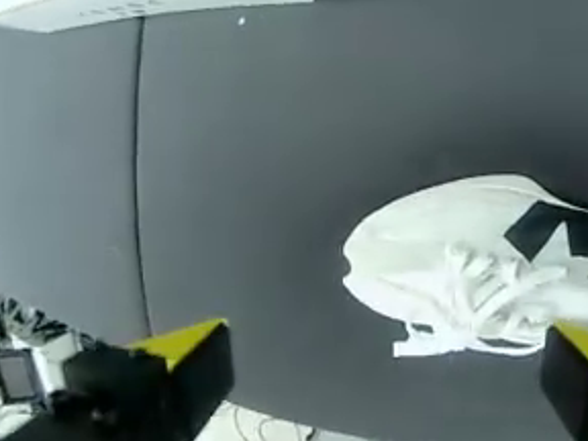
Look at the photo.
Q: Is the sneaker seen at (540, 278) nearer to the camera than the point at (23, 170), or the other way round?
A: The sneaker seen at (540, 278).
Q: Depth-wise, which is further back, the point at (297, 397) or the point at (11, 182)?
A: The point at (11, 182).
Q: The point at (105, 117): less than 60cm from camera? (yes/no)
A: Yes.
Q: Which is closer to where the photo was taken from, the point at (78, 201) or the point at (382, 274)?
A: The point at (382, 274).
Q: Does the point at (517, 333) lie beyond 9.1cm of the camera? (yes/no)
A: Yes.
Q: What's the 3D distance the sneaker seen at (540, 278) to the point at (23, 170)? (Unit: centimeters) A rough figure will do.
A: 60cm.
